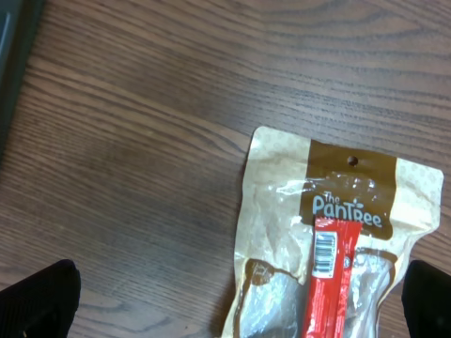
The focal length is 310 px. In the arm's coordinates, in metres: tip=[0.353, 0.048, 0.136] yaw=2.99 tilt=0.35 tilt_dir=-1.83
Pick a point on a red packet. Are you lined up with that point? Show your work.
Red packet: at (336, 233)
Going straight down, the gripper lands at: (228, 192)
Error right in the image ~ 0.075 m
Error up in the image ~ -0.023 m
Image right, in the arm's axes = (cos(yaw), sin(yaw)) = (cos(2.99), sin(2.99)) = (-0.989, 0.151)
Image up, in the arm's axes = (-sin(yaw), cos(yaw)) = (-0.151, -0.989)
Move = error right * image right + error up * image up = 0.075 * (-0.989, 0.151) + (-0.023) * (-0.151, -0.989) = (-0.071, 0.034) m
Goal = tip + move = (0.353, 0.048) + (-0.071, 0.034) = (0.282, 0.082) m
Length of the move = sqrt((-0.071)**2 + 0.034**2) = 0.079 m
Lined up (within 0.02 m)? 0.079 >= 0.02, so no
